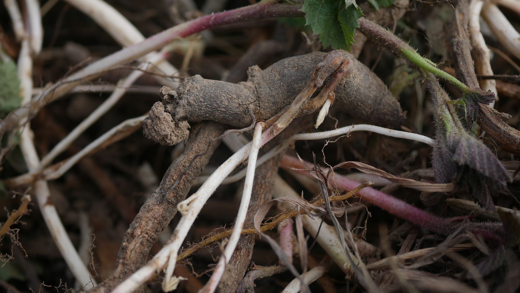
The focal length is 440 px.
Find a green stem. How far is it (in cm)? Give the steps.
Location: (405, 51)
Edge pixels: (359, 21), (474, 91)
Size in pixels = sqrt((474 - 359)**2 + (91 - 21)**2) = 135 px
Physical size ~ 5.3 cm
Distance = focal length * physical size / size in pixels = 440 * 5.3 / 135 = 17.3 cm
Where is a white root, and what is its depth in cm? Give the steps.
Location: (42, 184)
Edge pixels: (22, 43), (82, 284)
Size in pixels = sqrt((82 - 22)**2 + (284 - 43)**2) = 248 px
Physical size ~ 12.2 cm
Distance = focal length * physical size / size in pixels = 440 * 12.2 / 248 = 21.6 cm
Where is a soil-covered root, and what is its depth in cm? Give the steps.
Location: (267, 98)
Edge pixels: (151, 110), (386, 87)
Size in pixels = sqrt((386 - 151)**2 + (110 - 87)**2) = 236 px
Physical size ~ 9.1 cm
Distance = focal length * physical size / size in pixels = 440 * 9.1 / 236 = 17.0 cm
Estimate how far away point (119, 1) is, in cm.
29.2
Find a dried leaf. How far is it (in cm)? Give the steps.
Location: (399, 179)
Edge pixels: (335, 166), (452, 190)
Size in pixels = sqrt((452 - 335)**2 + (190 - 166)**2) = 119 px
Physical size ~ 4.4 cm
Distance = focal length * physical size / size in pixels = 440 * 4.4 / 119 = 16.3 cm
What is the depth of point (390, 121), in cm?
19.1
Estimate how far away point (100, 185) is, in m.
0.26
